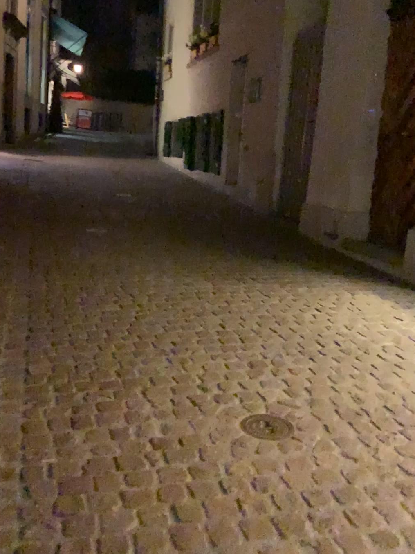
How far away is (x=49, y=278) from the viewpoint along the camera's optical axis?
4.27 metres

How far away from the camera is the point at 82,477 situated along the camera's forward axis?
6.85ft

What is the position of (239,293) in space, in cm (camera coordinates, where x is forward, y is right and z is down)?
(418, 20, 10)

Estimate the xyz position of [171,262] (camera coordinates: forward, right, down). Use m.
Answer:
(4.84, -0.27, -0.11)

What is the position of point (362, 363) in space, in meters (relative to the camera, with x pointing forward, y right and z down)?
(3.15, 0.74, 0.41)

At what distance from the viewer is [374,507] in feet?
6.63

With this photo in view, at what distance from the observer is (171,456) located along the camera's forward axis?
7.35 ft

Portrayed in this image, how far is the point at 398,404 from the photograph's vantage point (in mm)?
2749

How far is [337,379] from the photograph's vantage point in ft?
9.69

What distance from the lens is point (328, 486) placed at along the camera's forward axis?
211cm

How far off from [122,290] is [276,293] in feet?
3.25

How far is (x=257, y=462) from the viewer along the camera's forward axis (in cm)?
223

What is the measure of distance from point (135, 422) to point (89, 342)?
859 millimetres

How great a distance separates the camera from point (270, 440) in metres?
2.37
